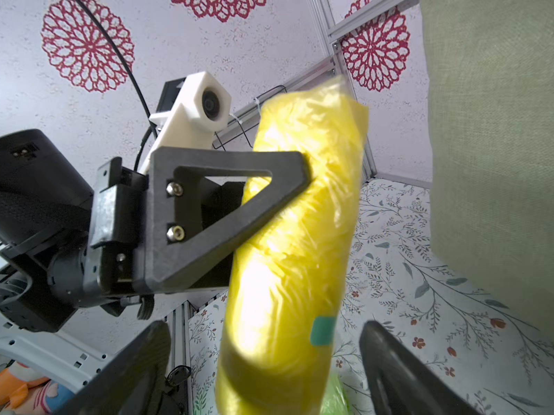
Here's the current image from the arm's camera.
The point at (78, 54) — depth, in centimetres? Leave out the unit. 47.0
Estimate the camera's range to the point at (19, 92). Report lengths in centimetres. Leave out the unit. 44.8
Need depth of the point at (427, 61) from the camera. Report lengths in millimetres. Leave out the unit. 314
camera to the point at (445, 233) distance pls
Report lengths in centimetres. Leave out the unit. 37.2
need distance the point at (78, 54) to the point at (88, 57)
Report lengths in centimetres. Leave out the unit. 1.9
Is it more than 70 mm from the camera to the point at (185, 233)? yes
